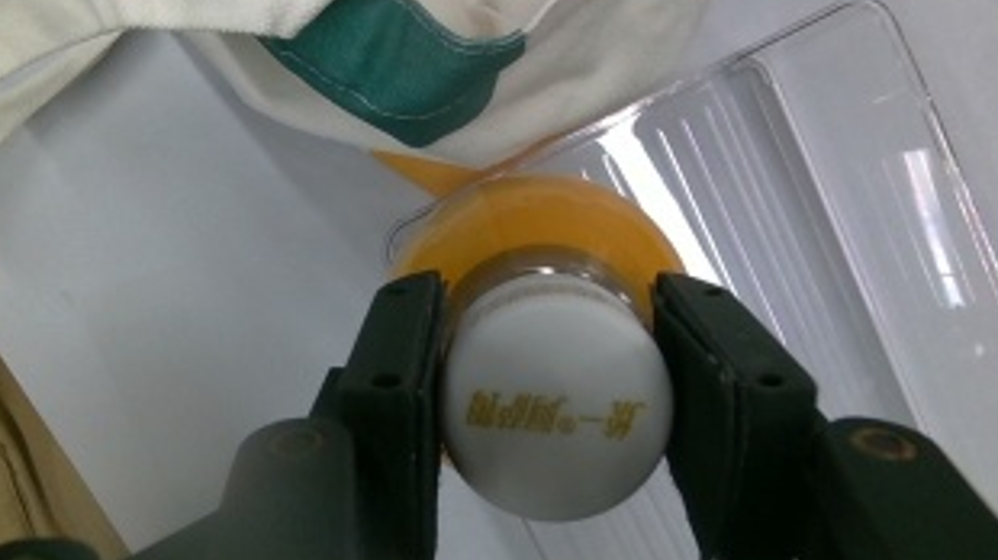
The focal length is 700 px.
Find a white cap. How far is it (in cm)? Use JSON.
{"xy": [558, 410], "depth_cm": 8.6}
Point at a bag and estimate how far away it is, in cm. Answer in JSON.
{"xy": [436, 27], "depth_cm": 14.1}
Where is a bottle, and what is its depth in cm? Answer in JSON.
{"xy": [558, 468], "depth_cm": 8.8}
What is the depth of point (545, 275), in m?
0.09
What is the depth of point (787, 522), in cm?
7.8
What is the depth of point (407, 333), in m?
0.09
